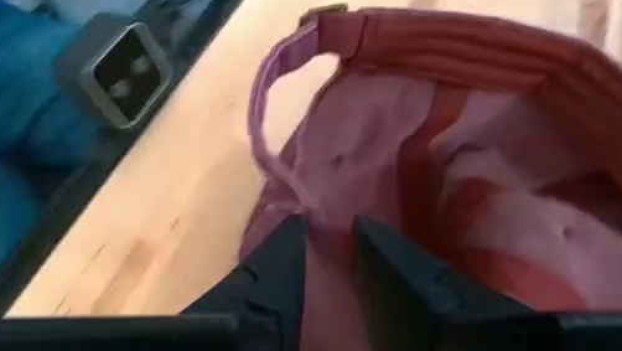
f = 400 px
I want to know how far pixel <37, 314> is from the camera. Tell me briefly.
182 millimetres or so.
the depth at pixel <491, 101>? Tell me briefly.
Estimated at 171 millimetres.
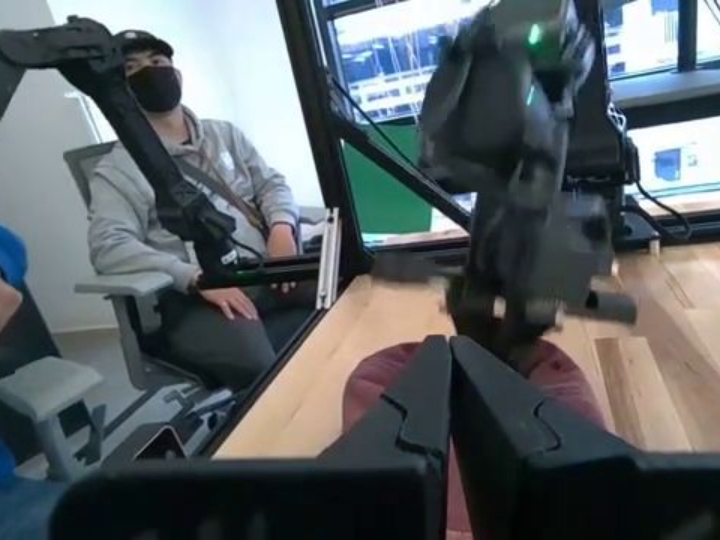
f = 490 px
I want to know how far pixel <668, 99> is from the camera. Tell me briefly.
922 millimetres or so.
the depth at pixel <494, 342>? Tell me briefly.
Estimated at 309 millimetres.
